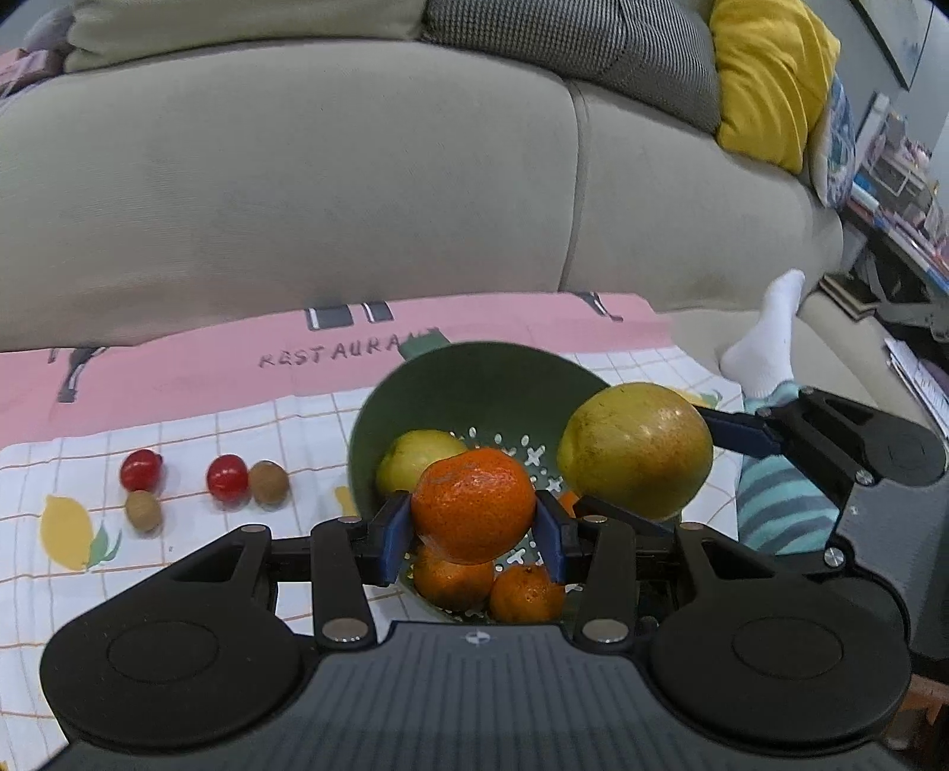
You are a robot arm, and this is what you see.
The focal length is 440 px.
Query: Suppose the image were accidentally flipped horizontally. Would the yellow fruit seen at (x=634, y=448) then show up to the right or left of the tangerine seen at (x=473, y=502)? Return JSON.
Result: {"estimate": "left"}
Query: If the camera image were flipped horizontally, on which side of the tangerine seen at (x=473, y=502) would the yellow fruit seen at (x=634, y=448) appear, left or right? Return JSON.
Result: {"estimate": "left"}
